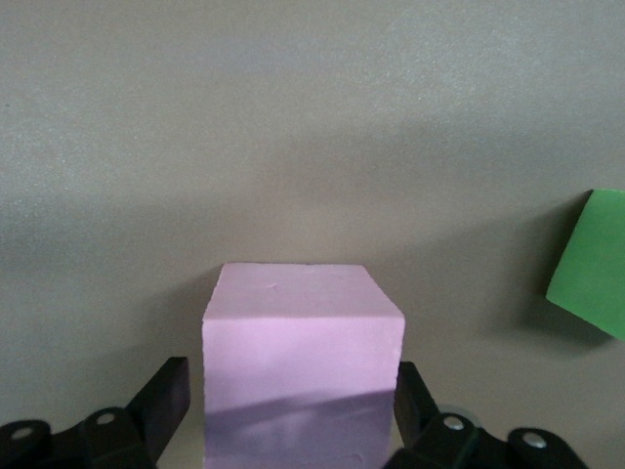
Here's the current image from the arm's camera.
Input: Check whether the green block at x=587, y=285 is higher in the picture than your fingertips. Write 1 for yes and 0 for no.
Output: 1
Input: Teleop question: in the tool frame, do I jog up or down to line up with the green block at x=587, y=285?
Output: up
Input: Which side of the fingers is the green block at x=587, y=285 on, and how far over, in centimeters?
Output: right 13.6
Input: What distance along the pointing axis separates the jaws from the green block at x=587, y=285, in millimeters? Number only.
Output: 13
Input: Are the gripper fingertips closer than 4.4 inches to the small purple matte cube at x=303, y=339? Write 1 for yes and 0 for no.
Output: 1
